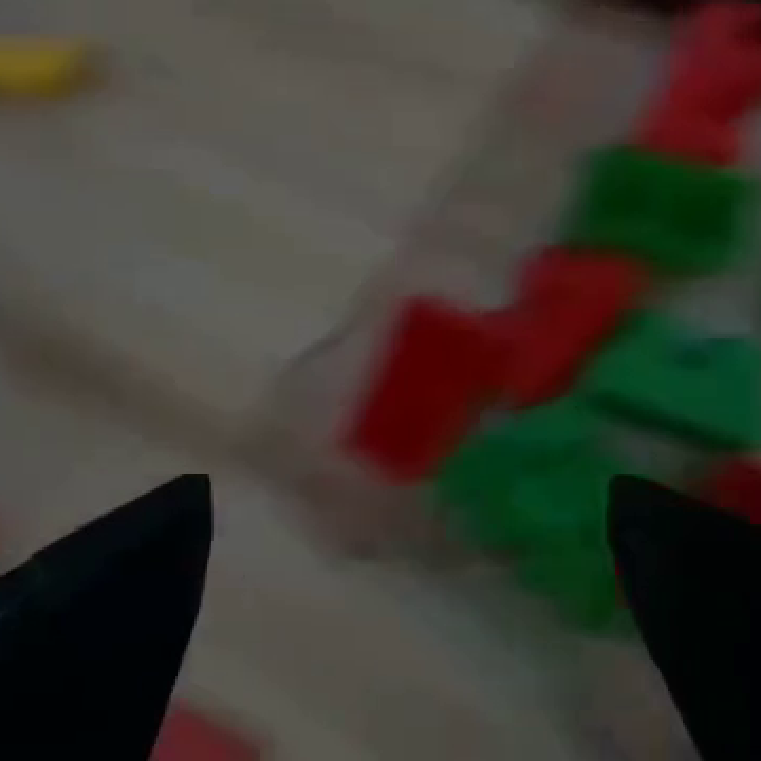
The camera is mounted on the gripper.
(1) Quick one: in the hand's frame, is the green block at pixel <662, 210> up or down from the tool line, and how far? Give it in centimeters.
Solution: Up 2.6 cm.
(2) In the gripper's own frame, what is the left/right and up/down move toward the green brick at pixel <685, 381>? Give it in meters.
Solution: Right 0.108 m and down 0.029 m.
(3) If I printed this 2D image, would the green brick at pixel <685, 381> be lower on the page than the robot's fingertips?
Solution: No.
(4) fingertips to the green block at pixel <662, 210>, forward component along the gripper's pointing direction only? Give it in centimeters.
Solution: About 16.6 cm.
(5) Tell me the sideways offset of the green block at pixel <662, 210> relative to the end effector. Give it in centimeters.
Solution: Right 10.5 cm.
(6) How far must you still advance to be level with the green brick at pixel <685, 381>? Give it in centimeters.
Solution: About 13.3 cm.
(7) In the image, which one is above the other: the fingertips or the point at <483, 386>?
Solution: The point at <483, 386>.
